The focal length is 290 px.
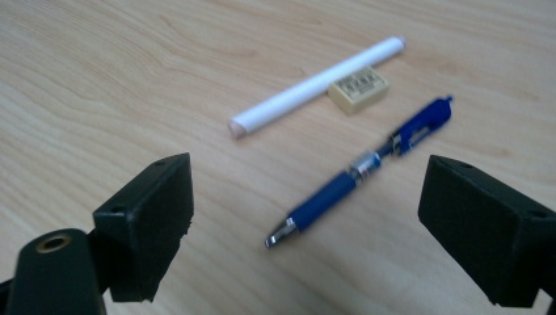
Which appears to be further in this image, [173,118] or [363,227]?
[173,118]

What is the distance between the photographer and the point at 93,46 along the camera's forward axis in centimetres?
21.9

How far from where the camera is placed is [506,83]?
0.651ft

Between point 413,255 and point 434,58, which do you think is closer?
point 413,255

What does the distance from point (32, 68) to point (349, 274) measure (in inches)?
9.97

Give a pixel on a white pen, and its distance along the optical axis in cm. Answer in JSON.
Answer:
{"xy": [315, 85], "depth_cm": 18.2}

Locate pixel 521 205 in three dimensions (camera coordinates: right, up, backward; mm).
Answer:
(56, -11, -64)

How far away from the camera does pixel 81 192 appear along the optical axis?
0.497ft

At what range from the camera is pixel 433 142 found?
17.0 centimetres

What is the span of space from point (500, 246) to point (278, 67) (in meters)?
0.172

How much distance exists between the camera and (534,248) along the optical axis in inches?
2.45

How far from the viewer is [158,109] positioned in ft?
0.603

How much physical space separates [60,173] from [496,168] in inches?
9.65

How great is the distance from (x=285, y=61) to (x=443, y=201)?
0.519 ft

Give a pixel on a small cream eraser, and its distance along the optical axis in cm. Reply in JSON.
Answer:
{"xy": [358, 87], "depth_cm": 17.8}

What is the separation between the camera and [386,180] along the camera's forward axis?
15.6 centimetres

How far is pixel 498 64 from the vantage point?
0.686 ft

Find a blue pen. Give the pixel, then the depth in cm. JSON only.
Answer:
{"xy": [357, 175], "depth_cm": 14.7}

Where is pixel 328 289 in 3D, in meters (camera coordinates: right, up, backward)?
(0.023, -0.059, -0.126)

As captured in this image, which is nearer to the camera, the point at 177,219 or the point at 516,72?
the point at 177,219
